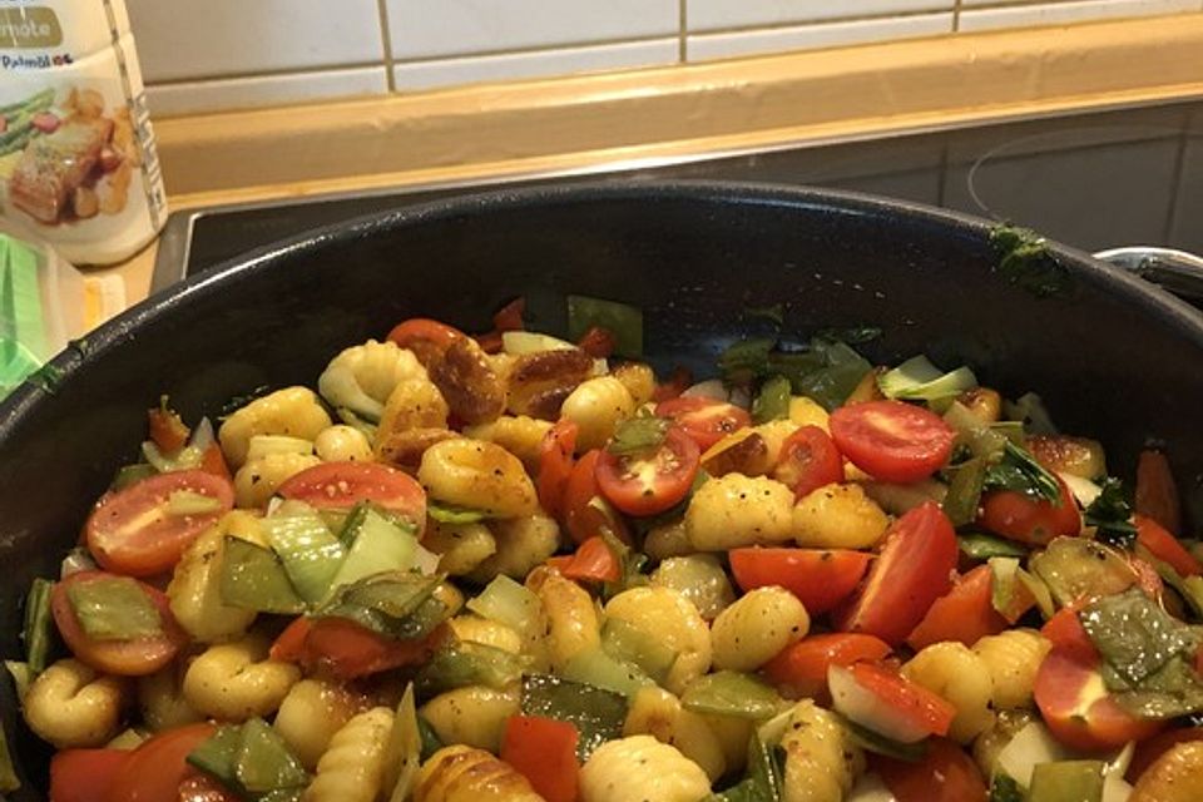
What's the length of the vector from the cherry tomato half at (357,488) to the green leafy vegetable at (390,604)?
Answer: Roughly 0.043 m.
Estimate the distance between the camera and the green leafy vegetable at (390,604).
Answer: Maybe 0.453 m.
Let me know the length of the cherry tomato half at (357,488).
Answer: I'd say 0.032 m.
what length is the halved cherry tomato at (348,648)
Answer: 0.034 m end to end.
